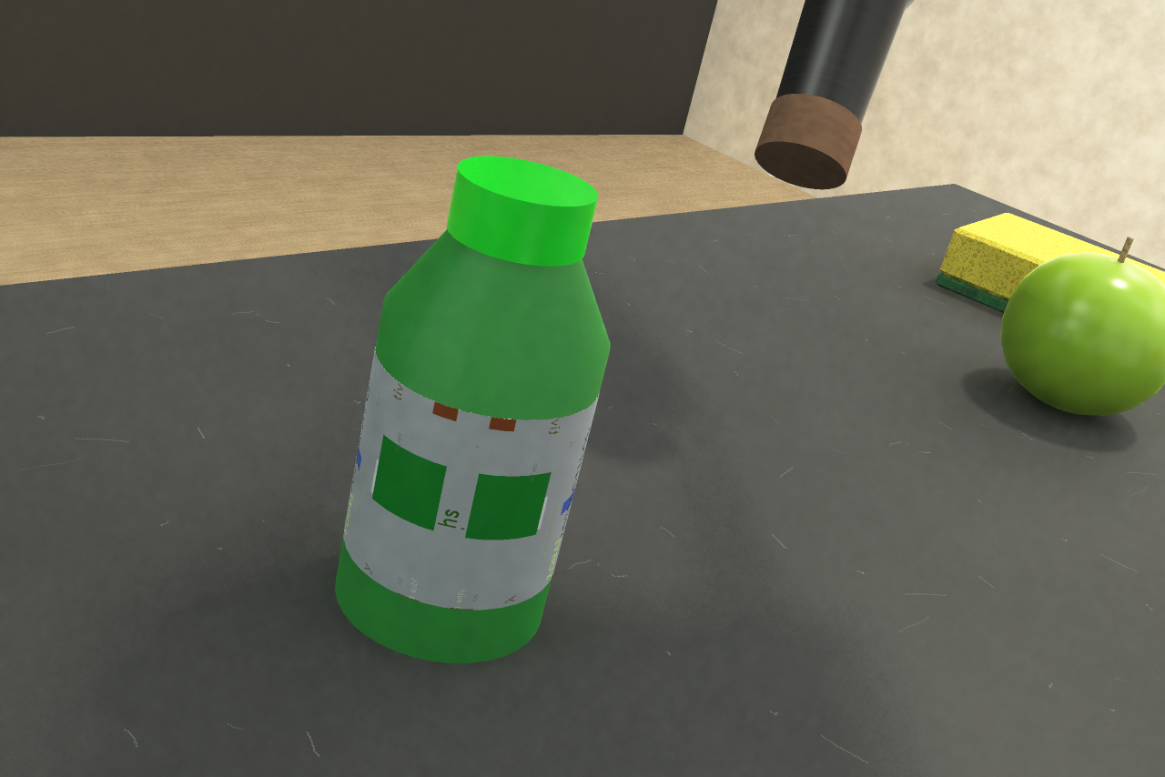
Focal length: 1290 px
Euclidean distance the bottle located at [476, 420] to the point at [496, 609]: 49 mm
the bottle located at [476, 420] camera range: 264 mm
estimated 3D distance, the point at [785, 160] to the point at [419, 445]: 188 mm
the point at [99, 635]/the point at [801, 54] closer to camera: the point at [99, 635]
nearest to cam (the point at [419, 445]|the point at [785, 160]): the point at [419, 445]
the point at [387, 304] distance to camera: 274 mm
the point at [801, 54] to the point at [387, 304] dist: 192 mm
